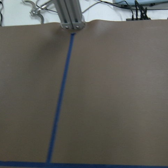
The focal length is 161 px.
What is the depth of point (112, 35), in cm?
47.3
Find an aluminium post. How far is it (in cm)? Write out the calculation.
Position in the image: (69, 13)
Opposite edges: (58, 16), (81, 10)
Size in the image = √((81 − 58)² + (16 − 10)²) = 24 px
Real size ≈ 6.6 cm
Distance = focal length × real size / size in the image = 161 × 6.6 / 24 = 44.3 cm
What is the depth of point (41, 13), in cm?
69.1
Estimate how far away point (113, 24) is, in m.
0.49
